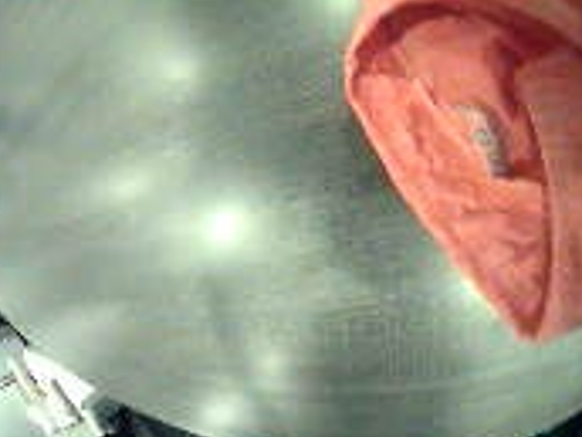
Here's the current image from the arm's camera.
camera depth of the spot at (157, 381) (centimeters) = 21
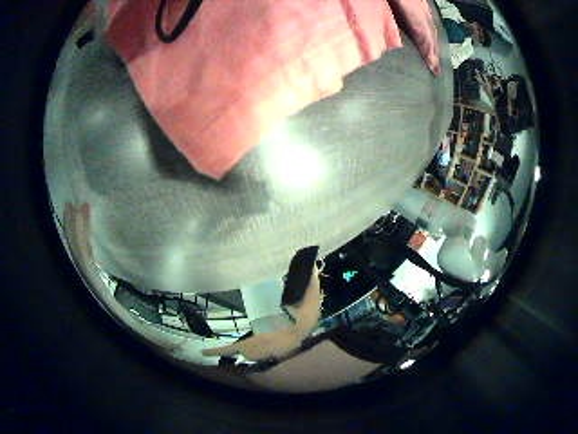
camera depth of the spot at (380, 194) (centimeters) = 16
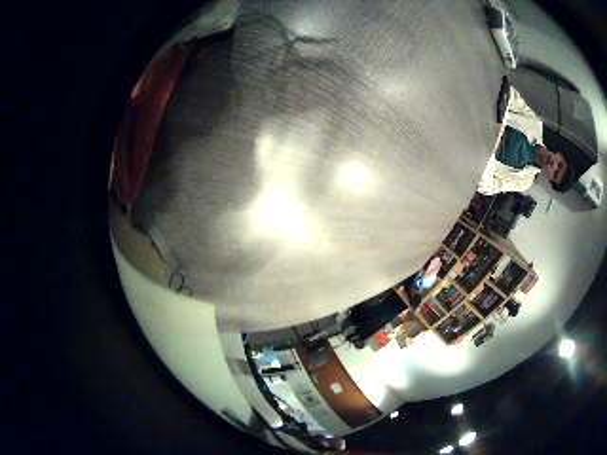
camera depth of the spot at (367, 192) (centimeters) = 13
